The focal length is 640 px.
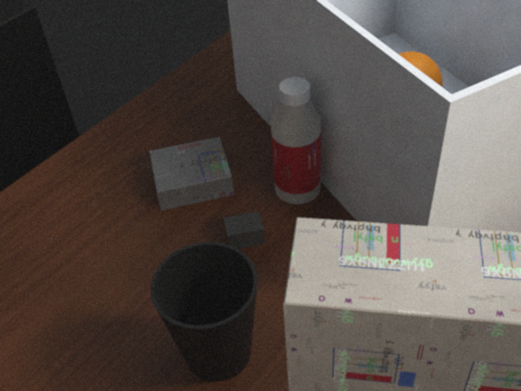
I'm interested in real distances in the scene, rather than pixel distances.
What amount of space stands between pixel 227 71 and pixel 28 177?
0.304 meters

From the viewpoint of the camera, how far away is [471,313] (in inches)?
11.84

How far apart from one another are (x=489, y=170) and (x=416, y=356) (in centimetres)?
27.0

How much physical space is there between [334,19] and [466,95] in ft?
0.495

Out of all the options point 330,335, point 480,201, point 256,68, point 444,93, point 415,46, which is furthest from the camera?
point 415,46

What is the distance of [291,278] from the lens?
321 millimetres

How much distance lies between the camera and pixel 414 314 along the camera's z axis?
0.303 metres

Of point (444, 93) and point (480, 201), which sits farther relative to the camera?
point (480, 201)

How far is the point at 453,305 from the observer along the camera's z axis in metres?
0.304

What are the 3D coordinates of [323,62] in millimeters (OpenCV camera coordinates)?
(60, -127, 609)

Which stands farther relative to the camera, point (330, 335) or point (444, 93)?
point (444, 93)

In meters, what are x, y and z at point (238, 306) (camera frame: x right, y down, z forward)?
(-0.020, 0.099, 0.569)

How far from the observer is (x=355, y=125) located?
60.2 centimetres

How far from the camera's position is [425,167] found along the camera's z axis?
52.3 centimetres

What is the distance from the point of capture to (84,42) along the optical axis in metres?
2.714

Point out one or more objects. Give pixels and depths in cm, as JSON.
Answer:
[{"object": "box", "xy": [191, 173], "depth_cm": 70.6}, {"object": "bottle", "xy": [296, 143], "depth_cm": 64.2}]

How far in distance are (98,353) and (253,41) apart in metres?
0.385

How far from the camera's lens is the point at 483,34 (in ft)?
2.514
